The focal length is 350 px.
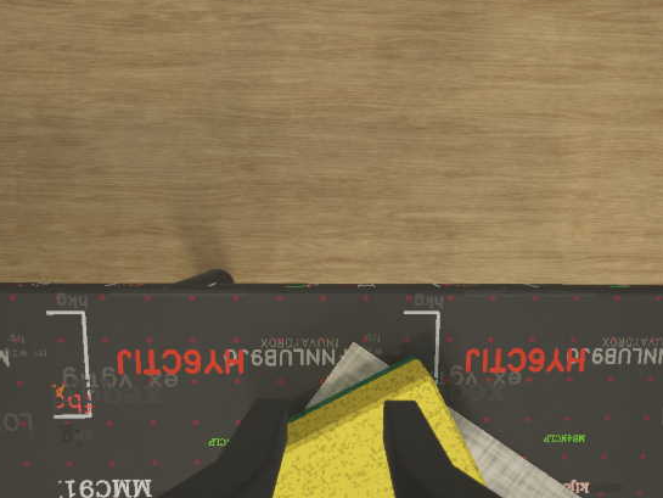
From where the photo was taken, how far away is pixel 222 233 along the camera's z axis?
3.113 feet

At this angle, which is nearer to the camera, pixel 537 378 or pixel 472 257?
pixel 537 378

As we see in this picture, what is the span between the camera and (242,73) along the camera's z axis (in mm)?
929

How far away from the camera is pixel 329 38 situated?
3.039 ft

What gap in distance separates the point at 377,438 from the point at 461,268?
2.803 ft

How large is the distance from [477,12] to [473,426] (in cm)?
105.4

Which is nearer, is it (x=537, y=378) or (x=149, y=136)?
(x=537, y=378)

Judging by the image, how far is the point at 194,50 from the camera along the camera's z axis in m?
0.93

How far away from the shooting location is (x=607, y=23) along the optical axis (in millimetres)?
931

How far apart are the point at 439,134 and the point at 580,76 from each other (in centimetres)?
40.3

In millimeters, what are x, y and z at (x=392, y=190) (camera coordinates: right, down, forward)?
(165, -155, 947)

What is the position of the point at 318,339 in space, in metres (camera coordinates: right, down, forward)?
(-0.008, 0.054, 0.208)

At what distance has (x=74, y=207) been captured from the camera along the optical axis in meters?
0.94

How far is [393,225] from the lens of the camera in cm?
95.2

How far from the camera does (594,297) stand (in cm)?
20.8

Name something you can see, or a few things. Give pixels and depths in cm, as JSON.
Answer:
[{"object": "sponge", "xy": [350, 464], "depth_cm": 17.6}]

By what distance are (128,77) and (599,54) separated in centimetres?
122.7

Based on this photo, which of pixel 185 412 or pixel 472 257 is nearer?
pixel 185 412
